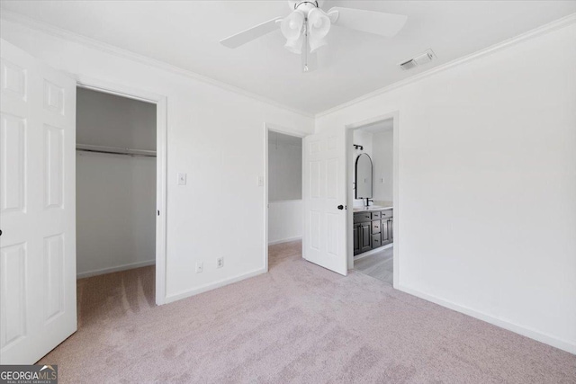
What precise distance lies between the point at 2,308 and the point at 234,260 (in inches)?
68.3

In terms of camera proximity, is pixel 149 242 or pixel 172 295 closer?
pixel 172 295

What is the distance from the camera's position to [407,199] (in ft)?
7.99

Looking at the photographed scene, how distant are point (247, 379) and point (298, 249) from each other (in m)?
2.86

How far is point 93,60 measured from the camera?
1850 millimetres

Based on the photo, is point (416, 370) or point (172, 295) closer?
point (416, 370)

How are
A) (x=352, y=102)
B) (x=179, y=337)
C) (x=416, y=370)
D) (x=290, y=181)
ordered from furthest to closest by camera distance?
(x=290, y=181) > (x=352, y=102) > (x=179, y=337) > (x=416, y=370)

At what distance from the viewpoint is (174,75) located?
7.36 feet

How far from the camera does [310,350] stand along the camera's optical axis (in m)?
1.58

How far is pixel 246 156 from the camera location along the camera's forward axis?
277 centimetres

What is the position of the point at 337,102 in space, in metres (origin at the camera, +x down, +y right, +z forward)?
(-1.22, 0.68, 3.04)

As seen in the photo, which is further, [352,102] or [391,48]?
[352,102]

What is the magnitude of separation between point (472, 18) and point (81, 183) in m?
4.21

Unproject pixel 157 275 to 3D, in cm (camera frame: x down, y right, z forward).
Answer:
(81, -125, 215)

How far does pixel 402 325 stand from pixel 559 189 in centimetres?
153

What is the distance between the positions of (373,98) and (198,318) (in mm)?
3025

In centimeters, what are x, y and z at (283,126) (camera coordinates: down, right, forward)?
(-93, -7, 317)

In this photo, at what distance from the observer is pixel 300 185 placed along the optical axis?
5293 millimetres

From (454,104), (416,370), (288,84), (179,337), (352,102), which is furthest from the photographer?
(352,102)

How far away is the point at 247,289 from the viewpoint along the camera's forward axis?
2523 millimetres

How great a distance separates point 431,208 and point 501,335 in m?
1.11

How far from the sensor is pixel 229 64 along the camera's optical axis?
7.04ft

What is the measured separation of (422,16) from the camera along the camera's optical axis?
1.54m
